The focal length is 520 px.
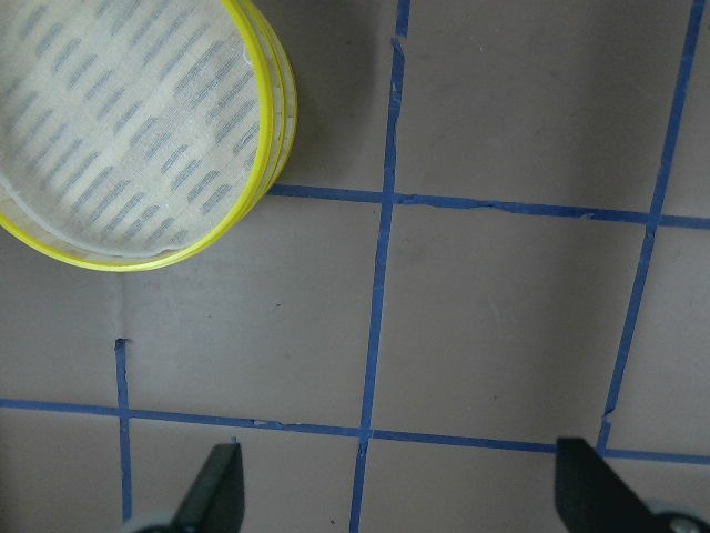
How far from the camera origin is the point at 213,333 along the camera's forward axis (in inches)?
19.53

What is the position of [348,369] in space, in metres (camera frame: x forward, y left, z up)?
(0.501, 0.008, -0.100)

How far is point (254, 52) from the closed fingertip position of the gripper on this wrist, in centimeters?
25.1

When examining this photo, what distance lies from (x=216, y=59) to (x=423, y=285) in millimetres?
256

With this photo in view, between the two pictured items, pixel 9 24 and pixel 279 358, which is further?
pixel 279 358

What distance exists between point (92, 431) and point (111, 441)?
0.02 meters

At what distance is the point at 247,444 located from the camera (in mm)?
526

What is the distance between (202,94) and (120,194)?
0.311 ft

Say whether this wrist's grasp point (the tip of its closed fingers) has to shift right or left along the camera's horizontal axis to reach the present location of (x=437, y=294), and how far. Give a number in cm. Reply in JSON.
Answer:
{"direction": "right", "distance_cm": 6.3}

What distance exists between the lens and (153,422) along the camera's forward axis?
0.52 m

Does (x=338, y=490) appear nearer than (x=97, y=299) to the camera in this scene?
No

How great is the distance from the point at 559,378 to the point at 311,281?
0.26 meters

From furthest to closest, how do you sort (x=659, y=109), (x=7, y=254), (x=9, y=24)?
1. (x=7, y=254)
2. (x=659, y=109)
3. (x=9, y=24)

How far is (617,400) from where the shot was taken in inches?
19.65

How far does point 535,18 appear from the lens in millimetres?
415

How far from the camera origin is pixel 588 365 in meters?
0.49

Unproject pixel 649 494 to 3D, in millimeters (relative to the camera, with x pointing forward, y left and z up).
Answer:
(525, -299, -233)

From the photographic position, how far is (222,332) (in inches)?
19.51

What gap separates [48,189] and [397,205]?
274 millimetres

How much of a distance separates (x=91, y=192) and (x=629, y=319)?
1.538 ft

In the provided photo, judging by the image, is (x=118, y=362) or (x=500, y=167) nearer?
(x=500, y=167)

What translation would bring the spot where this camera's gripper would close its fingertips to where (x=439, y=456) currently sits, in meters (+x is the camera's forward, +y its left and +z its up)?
(0.362, -0.072, -0.135)

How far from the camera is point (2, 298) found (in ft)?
1.62

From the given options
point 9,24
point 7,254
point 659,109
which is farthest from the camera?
point 7,254

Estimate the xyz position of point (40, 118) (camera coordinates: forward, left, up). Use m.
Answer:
(0.361, 0.223, 0.104)

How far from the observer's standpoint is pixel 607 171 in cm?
44.4

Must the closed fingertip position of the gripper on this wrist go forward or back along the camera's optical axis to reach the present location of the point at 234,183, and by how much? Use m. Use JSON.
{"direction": "forward", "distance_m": 0.209}
